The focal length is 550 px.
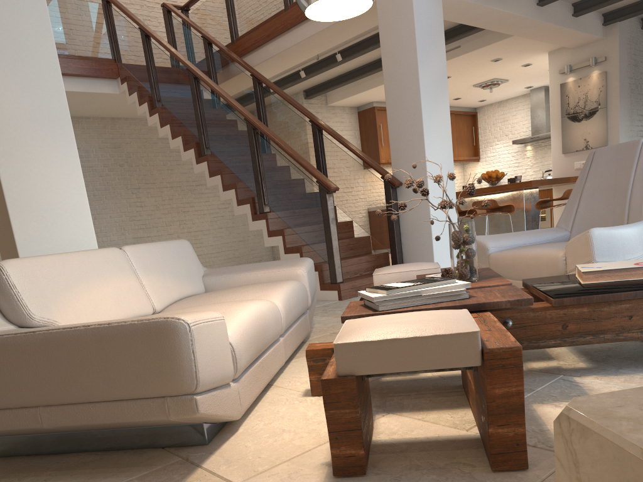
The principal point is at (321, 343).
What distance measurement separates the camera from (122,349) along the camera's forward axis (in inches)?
66.5

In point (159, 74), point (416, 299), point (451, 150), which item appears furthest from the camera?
point (159, 74)

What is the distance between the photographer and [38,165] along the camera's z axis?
10.2 feet

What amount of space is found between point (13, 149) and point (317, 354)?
2132 millimetres

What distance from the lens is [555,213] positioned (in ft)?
28.6

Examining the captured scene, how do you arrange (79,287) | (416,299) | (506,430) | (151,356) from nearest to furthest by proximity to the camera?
(506,430)
(151,356)
(416,299)
(79,287)

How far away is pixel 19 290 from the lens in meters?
2.01

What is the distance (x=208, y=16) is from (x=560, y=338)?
25.2 ft

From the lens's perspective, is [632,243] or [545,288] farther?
[632,243]

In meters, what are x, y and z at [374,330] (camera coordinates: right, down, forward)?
(0.15, -0.04, 1.57)

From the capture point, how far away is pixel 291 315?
3.00 meters

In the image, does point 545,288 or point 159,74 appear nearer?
point 545,288

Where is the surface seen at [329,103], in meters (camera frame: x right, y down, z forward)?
(0.14, -4.35, 9.93)

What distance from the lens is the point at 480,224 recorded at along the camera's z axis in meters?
7.39

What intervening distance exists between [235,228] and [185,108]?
417 cm

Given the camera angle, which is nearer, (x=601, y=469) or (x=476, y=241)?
(x=601, y=469)

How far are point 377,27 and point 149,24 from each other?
180 inches

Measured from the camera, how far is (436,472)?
157cm

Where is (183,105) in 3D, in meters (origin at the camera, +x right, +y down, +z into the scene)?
(-1.66, -2.87, 6.60)

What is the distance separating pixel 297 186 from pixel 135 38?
365cm

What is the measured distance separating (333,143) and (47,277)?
4.58 metres

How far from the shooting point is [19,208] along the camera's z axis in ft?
10.1

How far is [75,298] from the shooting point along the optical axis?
2.28 meters
